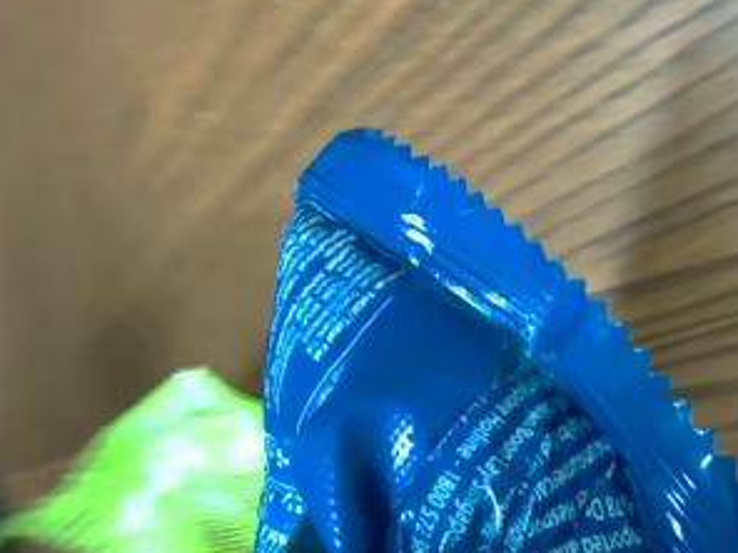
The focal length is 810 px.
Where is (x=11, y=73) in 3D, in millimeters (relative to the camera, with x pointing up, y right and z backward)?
(93, -162, -378)

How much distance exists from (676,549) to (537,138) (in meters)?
0.154

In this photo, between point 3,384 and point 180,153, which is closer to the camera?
point 180,153

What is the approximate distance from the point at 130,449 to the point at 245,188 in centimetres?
9.8

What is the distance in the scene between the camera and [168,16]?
29.9cm

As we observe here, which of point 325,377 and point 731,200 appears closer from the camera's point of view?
point 325,377

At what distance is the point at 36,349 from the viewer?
0.431m

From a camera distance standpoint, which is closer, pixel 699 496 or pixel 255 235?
pixel 699 496

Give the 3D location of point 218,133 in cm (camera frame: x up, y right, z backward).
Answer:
(5.2, -5.4, -29.8)

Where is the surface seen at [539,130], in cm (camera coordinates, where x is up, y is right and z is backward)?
(4.0, 4.6, -21.5)

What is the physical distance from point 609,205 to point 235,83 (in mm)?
143

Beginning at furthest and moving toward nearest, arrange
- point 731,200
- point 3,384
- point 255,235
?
1. point 3,384
2. point 255,235
3. point 731,200

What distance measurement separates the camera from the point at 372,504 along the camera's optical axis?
3.15 inches

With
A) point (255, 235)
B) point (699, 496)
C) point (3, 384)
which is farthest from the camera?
point (3, 384)

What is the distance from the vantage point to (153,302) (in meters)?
0.353

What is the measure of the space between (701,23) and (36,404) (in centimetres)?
38.9

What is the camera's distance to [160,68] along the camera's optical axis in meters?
0.309

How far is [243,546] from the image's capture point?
0.278 m

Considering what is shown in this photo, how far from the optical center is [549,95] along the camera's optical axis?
211mm

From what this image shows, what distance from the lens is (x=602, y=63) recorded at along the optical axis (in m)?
0.199

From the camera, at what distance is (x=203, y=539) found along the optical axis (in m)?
0.289

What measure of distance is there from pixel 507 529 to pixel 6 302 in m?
0.415

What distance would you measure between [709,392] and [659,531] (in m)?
0.140
